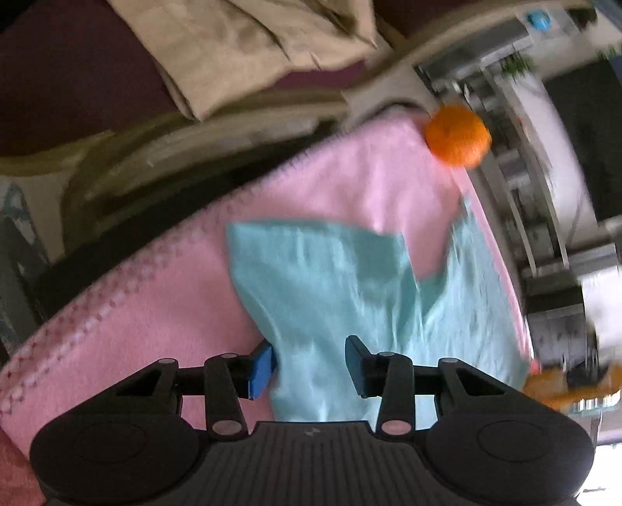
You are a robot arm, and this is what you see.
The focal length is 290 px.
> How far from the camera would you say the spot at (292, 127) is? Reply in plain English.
The spot at (292, 127) sits 22.0 centimetres from the camera.
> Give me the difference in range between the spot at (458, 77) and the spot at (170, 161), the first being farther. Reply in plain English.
Depth-wise, the spot at (458, 77) exceeds the spot at (170, 161) by 138.2 centimetres.
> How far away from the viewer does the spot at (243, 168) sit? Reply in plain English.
The camera is separated from the spot at (243, 168) by 18.3 centimetres.
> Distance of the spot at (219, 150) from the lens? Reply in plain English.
In camera coordinates, the spot at (219, 150) has a depth of 16.9 centimetres.
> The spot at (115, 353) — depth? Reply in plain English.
Seen from the camera, the spot at (115, 353) lies at a depth of 10.9 centimetres.
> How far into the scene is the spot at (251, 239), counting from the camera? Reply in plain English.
From the viewpoint of this photo, the spot at (251, 239) is 16.6 centimetres away.
